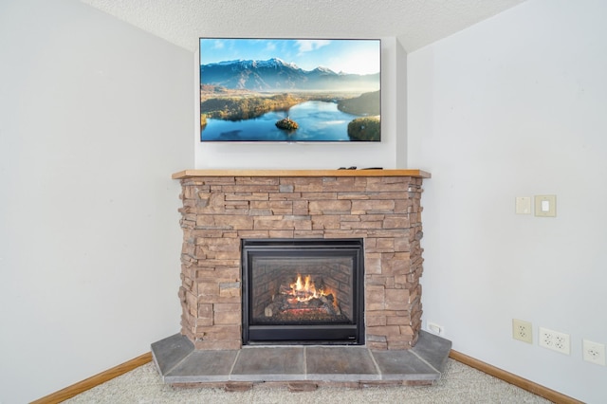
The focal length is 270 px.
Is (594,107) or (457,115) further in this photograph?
(457,115)

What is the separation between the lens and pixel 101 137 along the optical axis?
1699 mm

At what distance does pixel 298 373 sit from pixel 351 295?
23.2 inches

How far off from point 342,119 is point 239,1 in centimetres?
97

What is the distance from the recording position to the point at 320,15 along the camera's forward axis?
177 centimetres

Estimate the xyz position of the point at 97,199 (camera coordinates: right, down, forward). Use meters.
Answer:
(-1.29, -0.01, 1.68)

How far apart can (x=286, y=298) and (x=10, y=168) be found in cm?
176

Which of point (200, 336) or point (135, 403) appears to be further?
point (200, 336)

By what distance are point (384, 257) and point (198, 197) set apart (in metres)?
1.33

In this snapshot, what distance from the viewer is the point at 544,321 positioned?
1.55 metres

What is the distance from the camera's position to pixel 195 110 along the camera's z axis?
212cm

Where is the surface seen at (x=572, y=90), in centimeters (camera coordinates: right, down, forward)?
(146, -60, 146)

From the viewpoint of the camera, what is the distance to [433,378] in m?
1.59

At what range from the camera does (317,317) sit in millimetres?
1910

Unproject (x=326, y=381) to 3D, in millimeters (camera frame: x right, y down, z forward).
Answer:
(140, 1080, 1613)

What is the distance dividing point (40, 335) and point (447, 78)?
3003 mm

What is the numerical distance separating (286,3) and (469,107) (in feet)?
4.50

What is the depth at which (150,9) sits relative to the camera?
5.53 feet

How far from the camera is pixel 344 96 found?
6.24ft

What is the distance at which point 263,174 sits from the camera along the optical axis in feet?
5.73

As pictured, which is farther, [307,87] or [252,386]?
[307,87]
